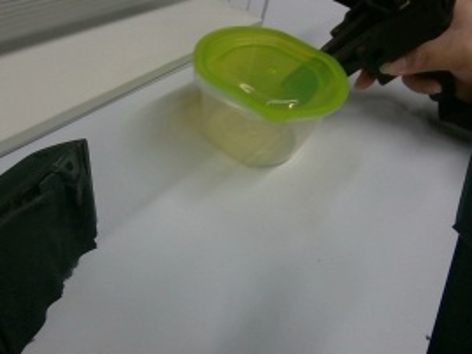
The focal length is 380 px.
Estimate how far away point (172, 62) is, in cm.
32.2
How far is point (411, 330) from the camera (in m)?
0.20
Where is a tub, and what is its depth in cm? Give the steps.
Location: (267, 90)
Opposite edges: (206, 137), (302, 40)
Apparent span = √((302 - 206)² + (137 - 40)²) = 136 px
Real span ≈ 10.0 cm
Depth = focal length · real span / apparent span = 380 · 10.0 / 136 = 27.9 cm
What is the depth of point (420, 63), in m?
0.29
